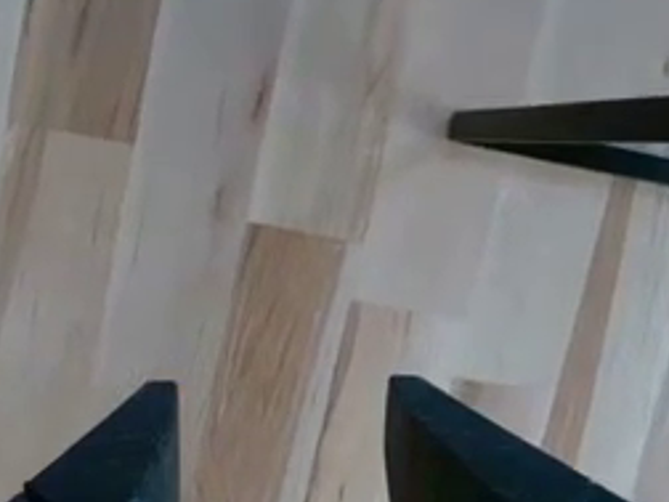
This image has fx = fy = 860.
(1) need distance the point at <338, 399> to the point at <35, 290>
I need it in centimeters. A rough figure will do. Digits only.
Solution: 12
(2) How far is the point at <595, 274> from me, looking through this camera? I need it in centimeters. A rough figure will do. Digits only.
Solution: 35
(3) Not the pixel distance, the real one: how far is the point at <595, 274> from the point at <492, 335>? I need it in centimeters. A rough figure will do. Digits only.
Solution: 5
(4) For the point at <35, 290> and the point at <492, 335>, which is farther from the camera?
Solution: point at <492, 335>
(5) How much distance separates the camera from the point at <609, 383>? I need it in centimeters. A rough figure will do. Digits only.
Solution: 36
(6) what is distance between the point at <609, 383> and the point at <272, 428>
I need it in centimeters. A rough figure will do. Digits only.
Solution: 14
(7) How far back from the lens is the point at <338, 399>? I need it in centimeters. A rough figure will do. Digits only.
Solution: 33
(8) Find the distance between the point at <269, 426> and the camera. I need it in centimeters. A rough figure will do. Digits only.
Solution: 32
